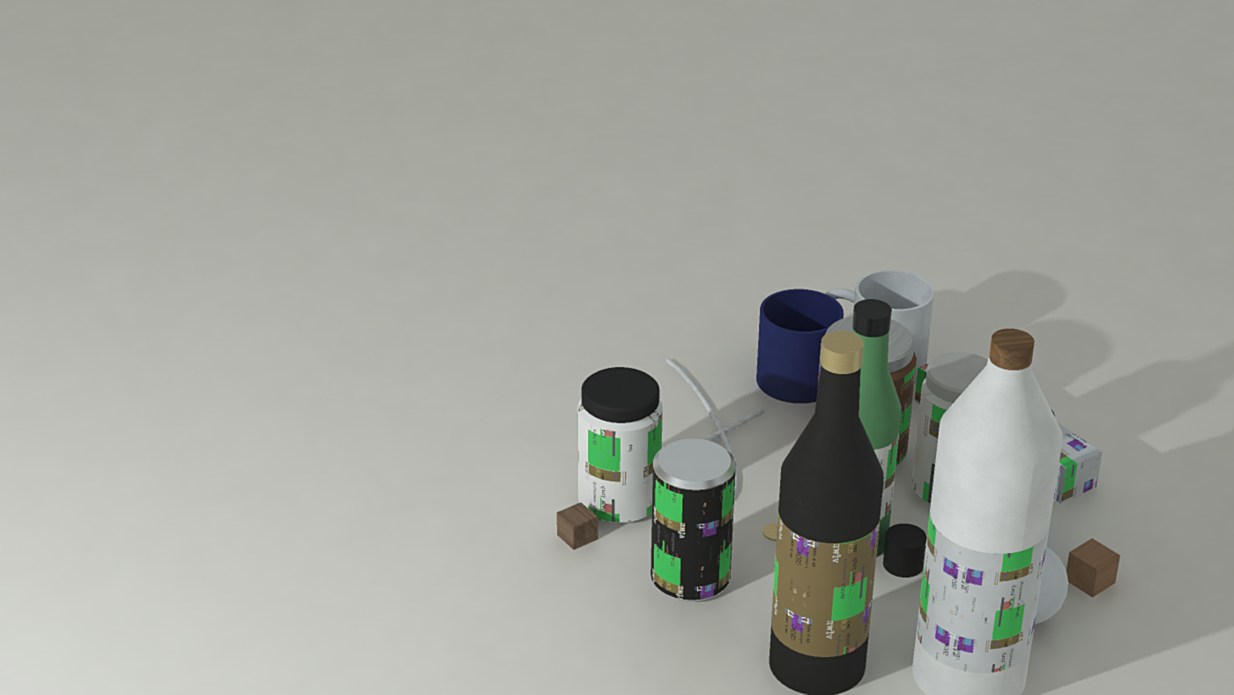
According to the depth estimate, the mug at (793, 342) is 1.9 metres from the camera.
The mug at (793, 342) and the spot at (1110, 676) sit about 0.4 metres from each other.
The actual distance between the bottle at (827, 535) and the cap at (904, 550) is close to 0.2 metres.
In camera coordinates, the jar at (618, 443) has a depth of 1.7 metres.
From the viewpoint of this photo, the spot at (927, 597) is 1.6 metres away.
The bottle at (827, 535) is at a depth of 1.5 metres.
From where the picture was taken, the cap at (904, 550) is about 1.7 metres away.
